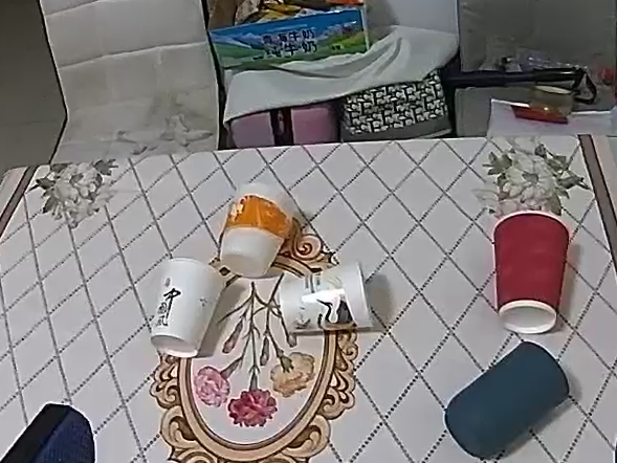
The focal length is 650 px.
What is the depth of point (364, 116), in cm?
139.5
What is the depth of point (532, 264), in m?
0.638
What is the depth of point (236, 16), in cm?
144.6
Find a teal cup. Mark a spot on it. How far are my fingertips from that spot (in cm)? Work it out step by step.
Where the fingertips would meet: at (357, 405), depth ≈ 12.9 cm
Teal cup: at (507, 399), depth ≈ 54.5 cm
Forward = object depth - fingertip depth = 54.5 - 12.9 = 41.6 cm
Right of the fingertips ≈ 13.6 cm
Down from the fingertips ≈ 11.5 cm
Distance = √(forward² + right² + down²) = √(41.6² + 13.6² + 11.5²) = 45.3 cm
